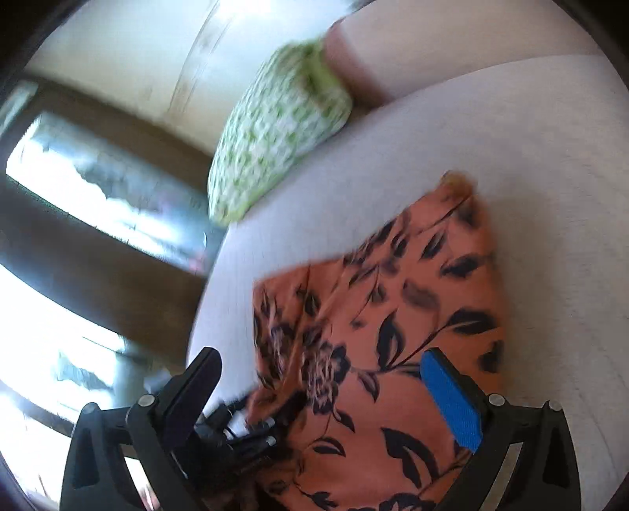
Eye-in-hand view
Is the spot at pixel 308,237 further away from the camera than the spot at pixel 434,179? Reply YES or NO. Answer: YES
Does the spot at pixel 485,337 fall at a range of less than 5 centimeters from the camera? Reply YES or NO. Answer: NO
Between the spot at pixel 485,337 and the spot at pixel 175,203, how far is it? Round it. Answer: 129 centimeters
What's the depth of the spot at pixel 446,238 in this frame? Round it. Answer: 15 centimeters
